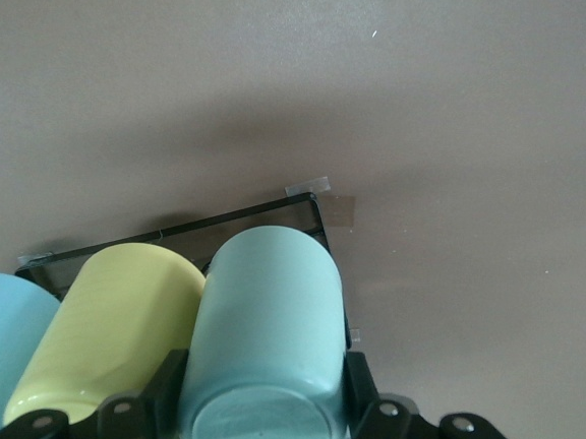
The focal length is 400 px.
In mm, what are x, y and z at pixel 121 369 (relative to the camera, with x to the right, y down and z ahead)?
(-63, 55, 143)

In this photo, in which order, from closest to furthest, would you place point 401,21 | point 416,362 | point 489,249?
point 401,21 < point 489,249 < point 416,362

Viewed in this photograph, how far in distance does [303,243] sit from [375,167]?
110 millimetres

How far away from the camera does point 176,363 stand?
14.1cm

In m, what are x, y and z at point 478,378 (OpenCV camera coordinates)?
(0.161, 0.138, 0.335)

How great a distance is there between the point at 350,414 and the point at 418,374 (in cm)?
23.4

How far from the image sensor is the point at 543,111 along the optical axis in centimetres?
25.4

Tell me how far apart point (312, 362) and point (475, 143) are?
0.672 ft

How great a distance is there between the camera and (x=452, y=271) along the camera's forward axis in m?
0.30

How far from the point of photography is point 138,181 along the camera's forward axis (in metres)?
0.27

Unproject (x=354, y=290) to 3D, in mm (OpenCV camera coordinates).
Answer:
(47, 54, 302)

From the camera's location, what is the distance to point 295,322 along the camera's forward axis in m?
0.13

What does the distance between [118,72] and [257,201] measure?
0.12 meters

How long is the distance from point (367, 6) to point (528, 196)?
17.0 cm

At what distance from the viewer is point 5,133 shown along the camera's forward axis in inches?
10.13

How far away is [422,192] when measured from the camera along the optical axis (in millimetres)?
274

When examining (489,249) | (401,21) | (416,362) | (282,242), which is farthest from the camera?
(416,362)

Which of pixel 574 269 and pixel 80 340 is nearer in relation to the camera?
pixel 80 340

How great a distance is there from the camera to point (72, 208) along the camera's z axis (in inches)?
10.89

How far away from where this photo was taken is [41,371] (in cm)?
13.9

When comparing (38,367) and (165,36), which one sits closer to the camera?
(38,367)

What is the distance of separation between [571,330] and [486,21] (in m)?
0.25

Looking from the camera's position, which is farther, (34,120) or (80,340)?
(34,120)
